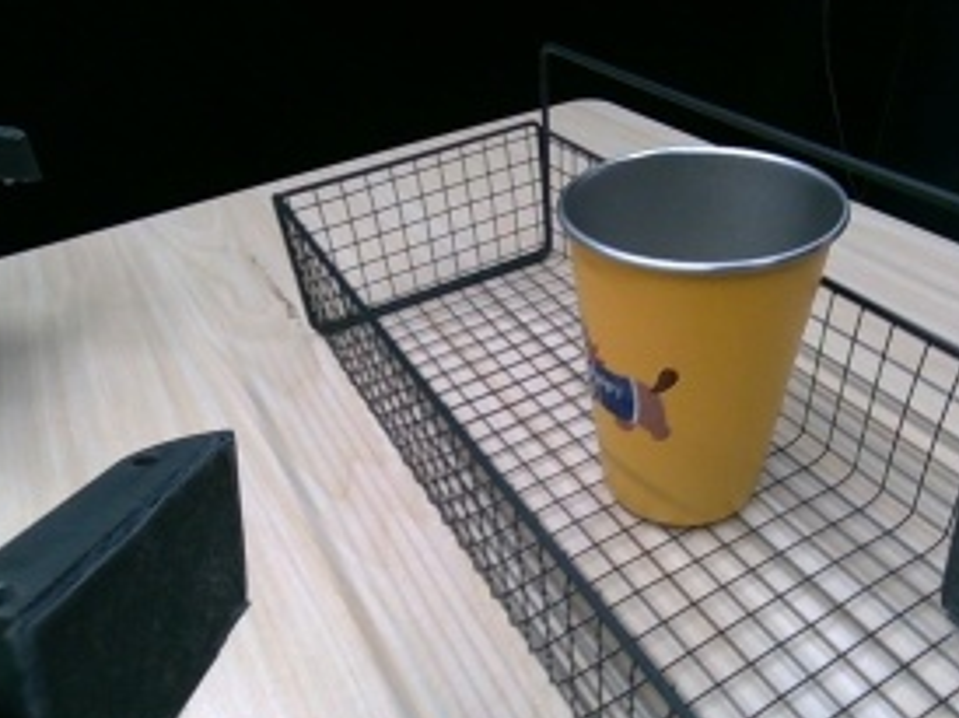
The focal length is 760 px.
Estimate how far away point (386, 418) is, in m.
0.342
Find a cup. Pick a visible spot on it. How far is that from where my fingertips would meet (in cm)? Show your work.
Where the fingertips would meet: pixel (577, 447), depth ≈ 11.2 cm
Cup: pixel (694, 334), depth ≈ 21.3 cm
Forward = object depth − fingertip depth = 21.3 − 11.2 = 10.1 cm
Right of the fingertips ≈ 4.1 cm
Down from the fingertips ≈ -2.6 cm
Total distance = √(forward² + right² + down²) = √(10.1² + 4.1² + (-2.6)²) = 11.2 cm
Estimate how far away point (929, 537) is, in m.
0.268
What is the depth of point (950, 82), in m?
1.402
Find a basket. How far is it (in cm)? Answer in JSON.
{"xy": [414, 208], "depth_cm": 51.6}
